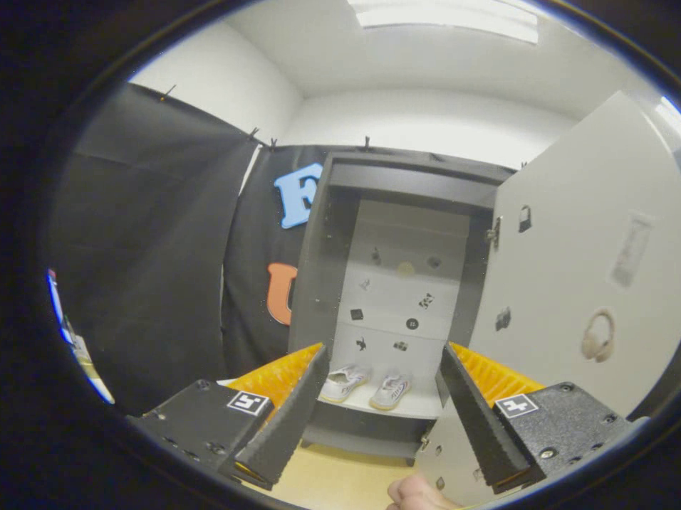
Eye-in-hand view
Measured from the camera, the spot at 511,170 is 79.5cm away.
Of the shoe cabinet at 349,212 and the spot at 474,114, the camera is farther from the spot at 474,114.
Along the camera's viewing axis, the spot at 377,263 is 66.8cm out.
In this photo, of the spot at 263,360 and the spot at 370,384, the one closer to the camera is the spot at 370,384.
In camera coordinates, the spot at 436,335 has a depth of 60.0cm.
